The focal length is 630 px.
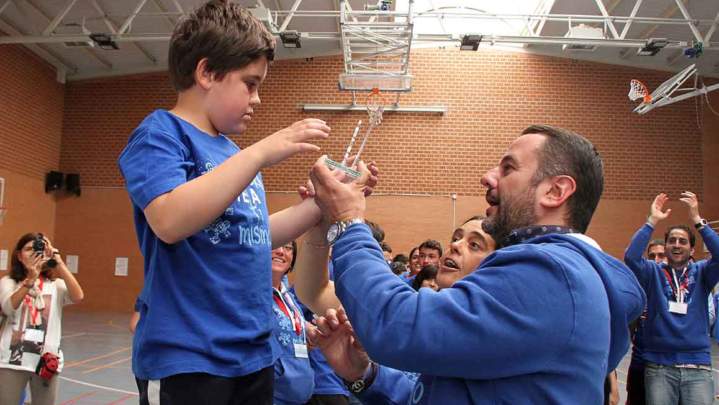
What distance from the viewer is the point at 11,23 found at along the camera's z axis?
1448 cm

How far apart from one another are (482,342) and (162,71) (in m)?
17.8

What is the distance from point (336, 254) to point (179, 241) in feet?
1.34

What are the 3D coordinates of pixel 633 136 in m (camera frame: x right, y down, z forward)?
(7.27, -1.74, 16.66)

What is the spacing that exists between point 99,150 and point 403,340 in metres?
18.1

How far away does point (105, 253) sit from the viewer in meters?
17.5

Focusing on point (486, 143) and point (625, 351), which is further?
point (486, 143)

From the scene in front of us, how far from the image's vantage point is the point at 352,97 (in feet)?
54.5

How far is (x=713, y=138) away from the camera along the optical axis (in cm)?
1673

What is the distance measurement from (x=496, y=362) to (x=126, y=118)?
17893 millimetres

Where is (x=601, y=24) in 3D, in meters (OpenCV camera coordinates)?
(5.84, -4.29, 15.11)

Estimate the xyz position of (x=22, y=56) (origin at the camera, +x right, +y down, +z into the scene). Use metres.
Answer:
(-8.48, -3.66, 15.81)

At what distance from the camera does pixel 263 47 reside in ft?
5.89

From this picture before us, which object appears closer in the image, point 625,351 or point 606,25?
point 625,351

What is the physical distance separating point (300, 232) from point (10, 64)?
1605 cm

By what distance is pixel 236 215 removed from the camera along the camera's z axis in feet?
5.55

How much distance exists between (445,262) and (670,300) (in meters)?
3.35

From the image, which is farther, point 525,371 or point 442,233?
point 442,233

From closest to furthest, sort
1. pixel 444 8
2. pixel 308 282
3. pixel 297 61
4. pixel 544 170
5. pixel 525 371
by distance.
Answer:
pixel 525 371 < pixel 544 170 < pixel 308 282 < pixel 444 8 < pixel 297 61

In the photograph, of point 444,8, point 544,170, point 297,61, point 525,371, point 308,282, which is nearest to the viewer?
point 525,371

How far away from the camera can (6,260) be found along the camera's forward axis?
15207mm

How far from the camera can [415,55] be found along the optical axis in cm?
1699

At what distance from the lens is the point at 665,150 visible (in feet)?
54.6
